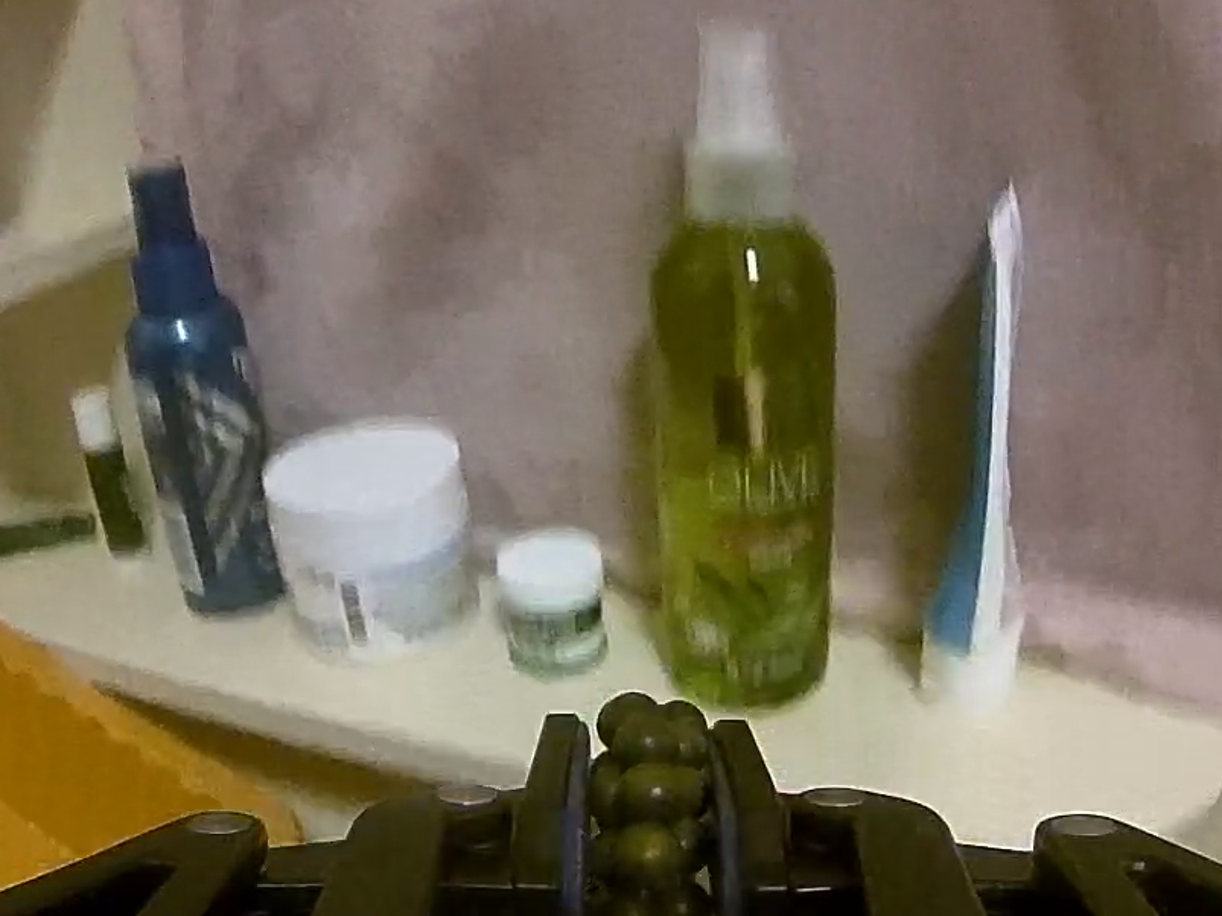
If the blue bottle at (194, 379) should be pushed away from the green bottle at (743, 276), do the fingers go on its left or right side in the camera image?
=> right
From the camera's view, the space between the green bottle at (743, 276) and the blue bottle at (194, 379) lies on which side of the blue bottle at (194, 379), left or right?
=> right
